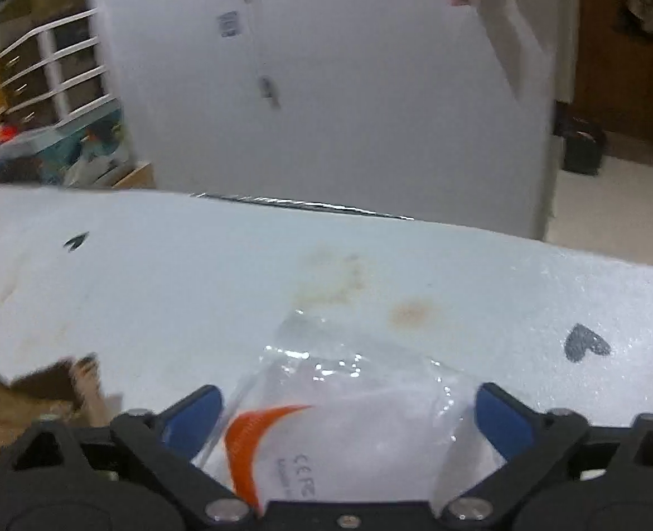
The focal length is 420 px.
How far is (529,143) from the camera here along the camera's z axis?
2.300 ft

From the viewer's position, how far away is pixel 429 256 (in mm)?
259

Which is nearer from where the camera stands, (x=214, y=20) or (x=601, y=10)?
(x=214, y=20)

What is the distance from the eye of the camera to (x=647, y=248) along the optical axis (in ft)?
4.419

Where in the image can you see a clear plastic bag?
[344, 436]

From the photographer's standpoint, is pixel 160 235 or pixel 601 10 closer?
pixel 160 235

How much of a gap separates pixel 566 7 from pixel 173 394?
0.789 metres

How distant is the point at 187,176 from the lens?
3.781 feet

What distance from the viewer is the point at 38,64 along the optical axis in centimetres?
81.8

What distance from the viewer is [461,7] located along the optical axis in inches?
23.67

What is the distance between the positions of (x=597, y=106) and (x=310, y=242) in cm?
279.9

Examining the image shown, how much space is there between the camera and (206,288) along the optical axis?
26.6cm

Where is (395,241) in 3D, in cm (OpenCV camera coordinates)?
(4.6, -1.6, 27.6)

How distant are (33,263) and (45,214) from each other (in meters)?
0.127

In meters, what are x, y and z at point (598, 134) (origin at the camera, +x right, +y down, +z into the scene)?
(1.419, -0.717, 1.775)

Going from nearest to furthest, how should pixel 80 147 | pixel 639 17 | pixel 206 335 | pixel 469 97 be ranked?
pixel 206 335 → pixel 469 97 → pixel 80 147 → pixel 639 17

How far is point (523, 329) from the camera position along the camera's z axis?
0.657ft

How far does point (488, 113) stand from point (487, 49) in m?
0.126
